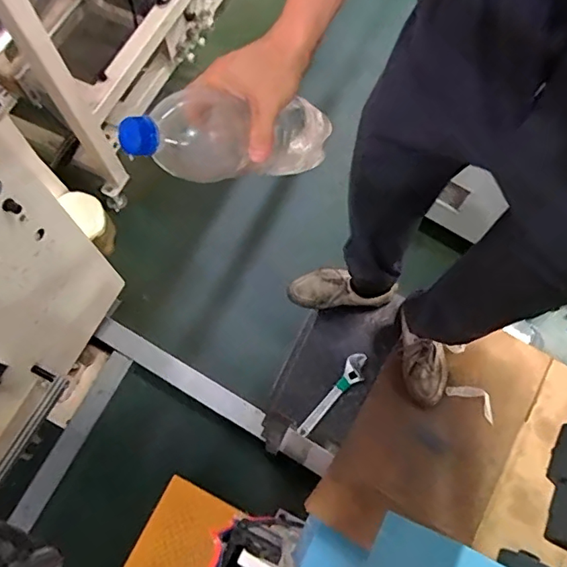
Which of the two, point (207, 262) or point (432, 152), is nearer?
point (432, 152)

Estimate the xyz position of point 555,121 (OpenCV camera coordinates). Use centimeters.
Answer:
(28.7, -17.1, 53.1)

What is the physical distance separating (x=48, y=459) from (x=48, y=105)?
158.9cm

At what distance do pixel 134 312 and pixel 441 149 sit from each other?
2.086m

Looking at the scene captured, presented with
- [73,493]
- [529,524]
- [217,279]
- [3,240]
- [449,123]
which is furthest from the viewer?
[217,279]

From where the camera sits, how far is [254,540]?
131.4 cm

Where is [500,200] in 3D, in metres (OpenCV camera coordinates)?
(0.819, -0.313, 1.899)

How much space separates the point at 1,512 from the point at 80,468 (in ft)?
1.125

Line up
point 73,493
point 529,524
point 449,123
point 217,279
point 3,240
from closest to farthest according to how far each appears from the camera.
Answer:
point 449,123
point 529,524
point 3,240
point 73,493
point 217,279

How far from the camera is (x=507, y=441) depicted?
47.49 inches

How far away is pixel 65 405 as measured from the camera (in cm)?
233.8

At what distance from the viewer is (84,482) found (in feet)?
7.209

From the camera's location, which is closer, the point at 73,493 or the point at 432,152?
the point at 432,152

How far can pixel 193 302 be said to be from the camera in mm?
2547

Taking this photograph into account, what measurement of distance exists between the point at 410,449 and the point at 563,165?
2.713 ft

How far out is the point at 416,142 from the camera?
68.7 centimetres

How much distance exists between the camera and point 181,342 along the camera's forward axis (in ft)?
7.953

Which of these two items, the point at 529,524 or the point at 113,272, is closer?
the point at 529,524

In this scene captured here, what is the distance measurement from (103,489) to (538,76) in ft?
7.441

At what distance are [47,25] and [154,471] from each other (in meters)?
1.968

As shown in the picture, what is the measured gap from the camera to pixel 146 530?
1.924m

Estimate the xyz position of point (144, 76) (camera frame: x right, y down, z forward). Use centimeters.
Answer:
(-73.8, -109.7, 266.7)

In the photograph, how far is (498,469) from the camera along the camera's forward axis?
3.879 feet
